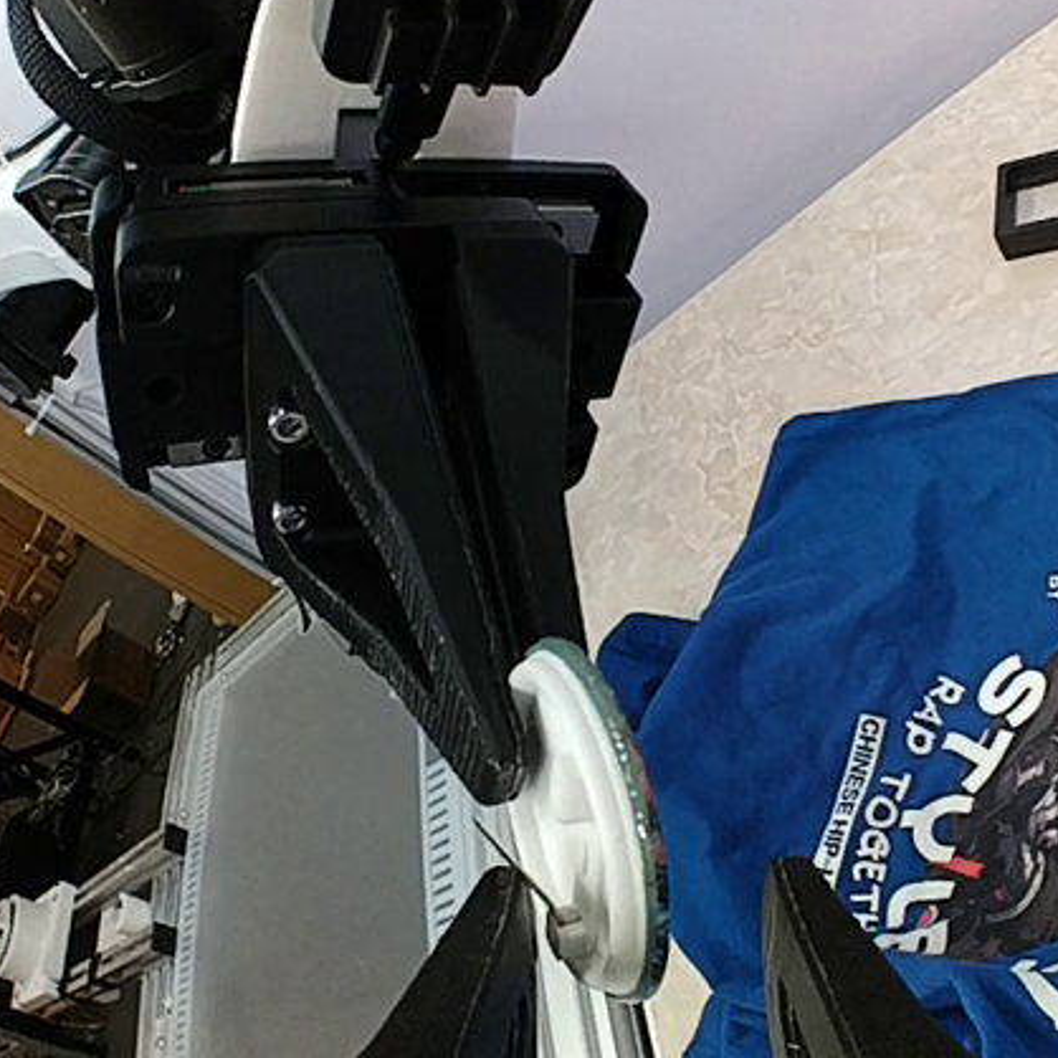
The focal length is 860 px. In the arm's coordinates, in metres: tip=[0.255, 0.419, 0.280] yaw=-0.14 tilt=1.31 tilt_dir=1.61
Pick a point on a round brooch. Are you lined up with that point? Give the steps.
Round brooch: at (585, 818)
Spot straight below the gripper: (639, 895)
Gap right in the image: about 0.005 m (measured parallel to the ground, though from here the point appears left of the landing spot)
Gap up in the image: about 0.004 m
Image right, in the arm's axes = (cos(yaw), sin(yaw)) = (cos(-0.14), sin(-0.14)) = (0.990, -0.140)
Image up, in the arm's axes = (-sin(yaw), cos(yaw)) = (0.140, 0.990)
Move = gap right * image right + gap up * image up = 0.005 * (0.990, -0.140) + 0.004 * (0.140, 0.990) = (0.006, 0.003) m
New position = tip + move = (0.255, 0.419) + (0.006, 0.003) = (0.261, 0.422) m
Distance to move = sqrt(0.006^2 + 0.003^2) = 0.007 m
Lined up (within 0.02 m)? 0.007 < 0.02, so yes
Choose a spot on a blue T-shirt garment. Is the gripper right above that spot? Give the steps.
Blue T-shirt garment: at (1028, 603)
Spot straight below the gripper: (639, 895)
Gap right in the image: about 0.038 m
Gap up in the image: about 0.176 m
Image right, in the arm's axes = (cos(yaw), sin(yaw)) = (cos(-0.14), sin(-0.14)) = (0.990, -0.140)
Image up, in the arm's axes = (-sin(yaw), cos(yaw)) = (0.140, 0.990)
Move = gap right * image right + gap up * image up = 0.038 * (0.990, -0.140) + 0.176 * (0.140, 0.990) = (0.062, 0.169) m
New position = tip + move = (0.255, 0.419) + (0.062, 0.169) = (0.317, 0.588) m
Distance to move = sqrt(0.062^2 + 0.169^2) = 0.180 m
Lined up (within 0.02 m)? 0.180 >= 0.02, so no
